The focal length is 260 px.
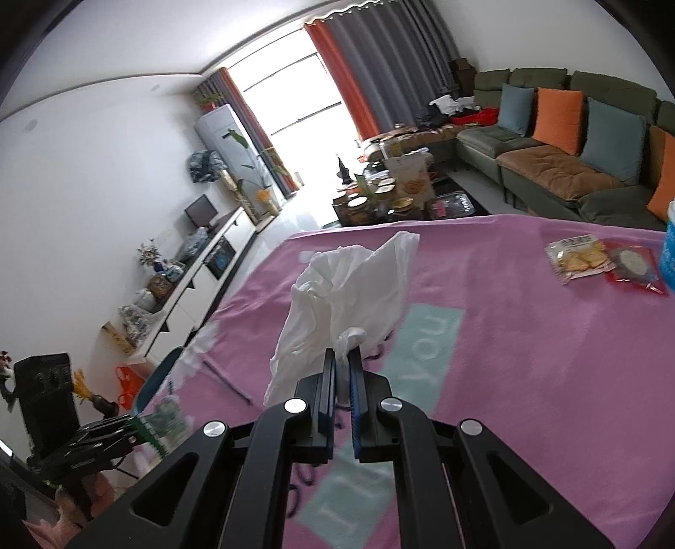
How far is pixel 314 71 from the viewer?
2.466m

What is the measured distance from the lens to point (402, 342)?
0.189 meters

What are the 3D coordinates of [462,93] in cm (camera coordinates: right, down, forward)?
(141.6, -229.9, 209.6)

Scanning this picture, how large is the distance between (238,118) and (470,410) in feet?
12.155

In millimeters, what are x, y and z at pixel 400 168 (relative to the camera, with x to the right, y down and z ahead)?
(231, -476, 905)

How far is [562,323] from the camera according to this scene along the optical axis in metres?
0.132

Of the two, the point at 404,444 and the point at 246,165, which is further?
the point at 246,165

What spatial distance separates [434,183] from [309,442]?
46.25 inches

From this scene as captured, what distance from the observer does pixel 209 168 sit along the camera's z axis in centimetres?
245.1

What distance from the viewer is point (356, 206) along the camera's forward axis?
0.970 m

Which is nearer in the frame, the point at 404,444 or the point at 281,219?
the point at 404,444

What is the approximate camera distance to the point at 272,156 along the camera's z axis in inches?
119.77

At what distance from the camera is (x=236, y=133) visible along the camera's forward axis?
8.301 ft

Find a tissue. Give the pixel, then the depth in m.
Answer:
[349,291], 0.115 m

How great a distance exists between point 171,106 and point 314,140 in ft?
6.796

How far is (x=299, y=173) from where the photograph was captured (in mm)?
3507

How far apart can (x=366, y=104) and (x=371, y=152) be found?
4.533ft

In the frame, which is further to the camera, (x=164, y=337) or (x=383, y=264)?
(x=164, y=337)
